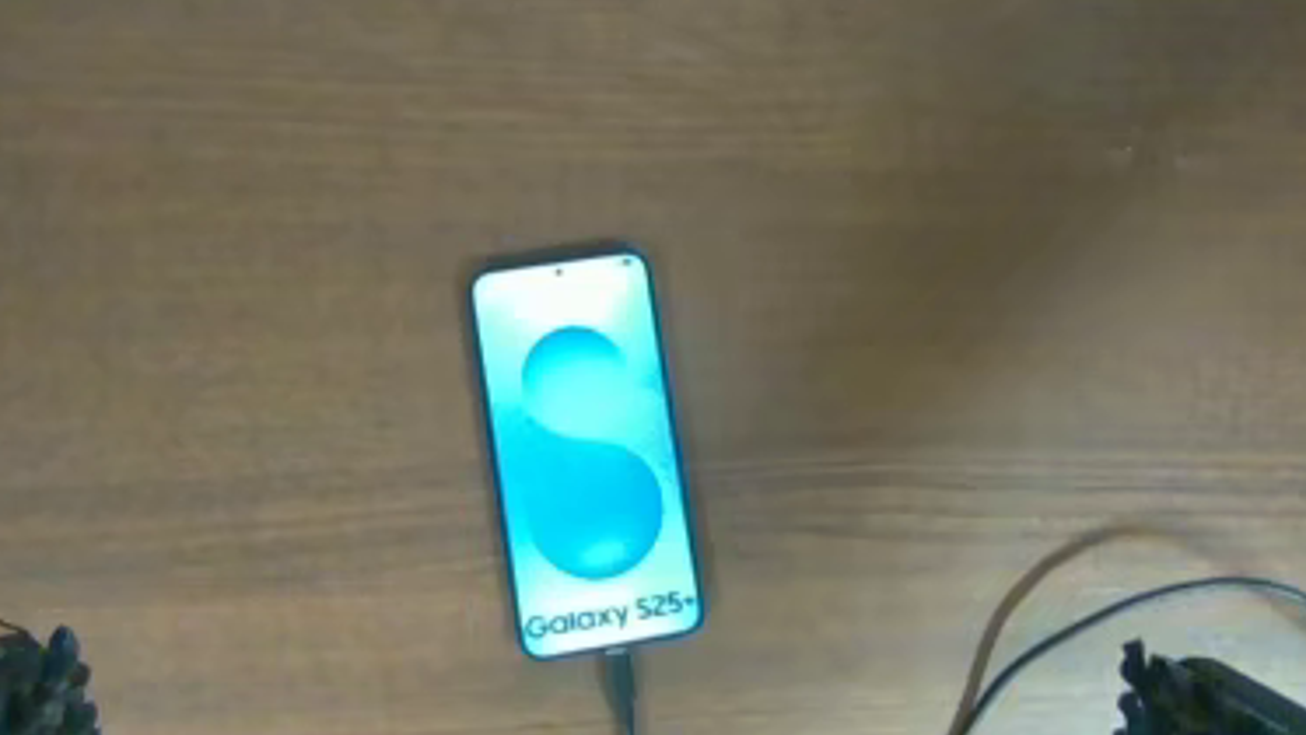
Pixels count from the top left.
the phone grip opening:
0.074 m
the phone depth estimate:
0.462 m
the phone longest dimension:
0.159 m
